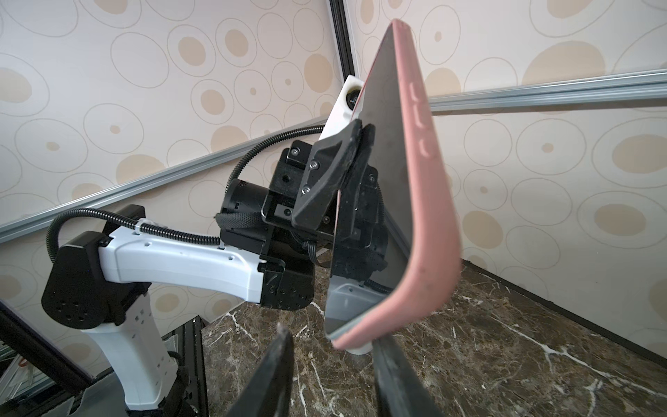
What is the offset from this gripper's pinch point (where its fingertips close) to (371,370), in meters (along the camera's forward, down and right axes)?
(0.397, 0.271, 0.081)

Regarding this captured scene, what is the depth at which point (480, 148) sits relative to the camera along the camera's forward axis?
0.55 m

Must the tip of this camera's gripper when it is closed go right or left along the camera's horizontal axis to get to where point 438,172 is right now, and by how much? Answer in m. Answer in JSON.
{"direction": "right", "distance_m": 0.025}

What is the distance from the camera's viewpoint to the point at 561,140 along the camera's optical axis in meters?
0.42

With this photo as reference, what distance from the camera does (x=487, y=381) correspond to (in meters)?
0.43

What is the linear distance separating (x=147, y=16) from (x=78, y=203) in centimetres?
41.8

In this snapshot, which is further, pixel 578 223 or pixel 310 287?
pixel 578 223

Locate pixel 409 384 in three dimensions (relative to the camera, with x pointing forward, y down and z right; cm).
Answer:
(6.4, 4.6, 2.1)

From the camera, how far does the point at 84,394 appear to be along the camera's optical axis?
60.3 cm

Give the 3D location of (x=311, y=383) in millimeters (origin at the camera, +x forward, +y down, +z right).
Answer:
(500, 353, -45)

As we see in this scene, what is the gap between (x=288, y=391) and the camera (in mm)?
88

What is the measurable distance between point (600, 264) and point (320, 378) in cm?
59.5

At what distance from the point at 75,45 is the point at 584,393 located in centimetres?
111.7

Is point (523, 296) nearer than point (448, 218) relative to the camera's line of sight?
No

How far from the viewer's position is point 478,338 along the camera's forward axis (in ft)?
1.63

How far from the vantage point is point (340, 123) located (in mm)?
220

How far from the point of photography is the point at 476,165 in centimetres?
57.5

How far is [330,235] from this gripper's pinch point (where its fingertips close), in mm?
92

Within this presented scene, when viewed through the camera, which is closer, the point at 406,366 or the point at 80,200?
the point at 406,366

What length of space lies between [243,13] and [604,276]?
3.205 feet

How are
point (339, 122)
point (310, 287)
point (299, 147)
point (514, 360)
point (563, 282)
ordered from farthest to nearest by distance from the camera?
point (563, 282)
point (514, 360)
point (310, 287)
point (339, 122)
point (299, 147)

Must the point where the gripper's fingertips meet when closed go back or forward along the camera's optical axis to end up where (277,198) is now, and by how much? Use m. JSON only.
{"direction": "forward", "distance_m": 0.099}

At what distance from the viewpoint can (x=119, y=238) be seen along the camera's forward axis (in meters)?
0.26

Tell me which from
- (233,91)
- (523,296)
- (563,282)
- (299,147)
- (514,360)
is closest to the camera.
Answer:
(299,147)

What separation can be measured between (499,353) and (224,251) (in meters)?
0.54

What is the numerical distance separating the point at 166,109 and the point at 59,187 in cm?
27.6

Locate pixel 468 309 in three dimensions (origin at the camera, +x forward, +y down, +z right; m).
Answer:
(0.555, 0.226, 0.325)
